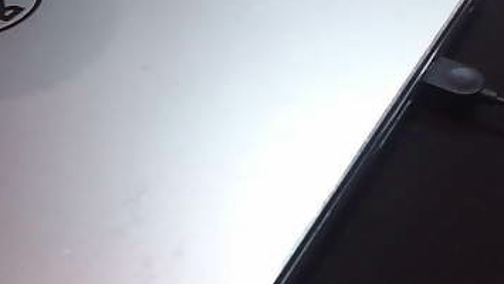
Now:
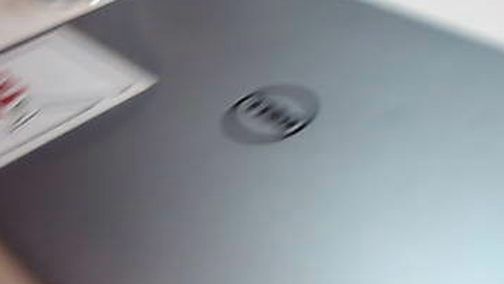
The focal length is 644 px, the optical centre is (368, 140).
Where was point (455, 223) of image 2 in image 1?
[204, 99]
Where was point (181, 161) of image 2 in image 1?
out of view
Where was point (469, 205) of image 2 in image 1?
[222, 77]
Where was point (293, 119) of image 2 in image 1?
[13, 10]
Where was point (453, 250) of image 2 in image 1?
[201, 129]
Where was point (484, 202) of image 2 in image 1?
[240, 71]
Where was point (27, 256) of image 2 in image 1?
out of view
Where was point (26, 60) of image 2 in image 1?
out of view
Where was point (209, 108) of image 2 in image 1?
out of view
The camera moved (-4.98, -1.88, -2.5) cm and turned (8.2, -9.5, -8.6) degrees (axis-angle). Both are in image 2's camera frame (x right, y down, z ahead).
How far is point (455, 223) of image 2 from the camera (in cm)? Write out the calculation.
Same point in image 1: (204, 99)
Lens distortion: small
Without the rotation = (204, 99) rotated by (-8.2, 9.5, 8.6) degrees = (315, 176)
Shift in x = 315 - 455 = -140 px
Pixels from centre = 315 - 368 = -53 px
Depth = (focal length * move right - pixels from centre * move ahead) / shift = (644 * (-4.98) - (-53) * (-2.5)) / (-140) = (-3207.12 - 132.5) / (-140) = -3339.62 / (-140) = 23.9 cm
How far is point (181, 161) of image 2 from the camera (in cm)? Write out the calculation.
Same point in image 1: out of view, so can't triangulate
Estimated depth ≈ 27.1 cm
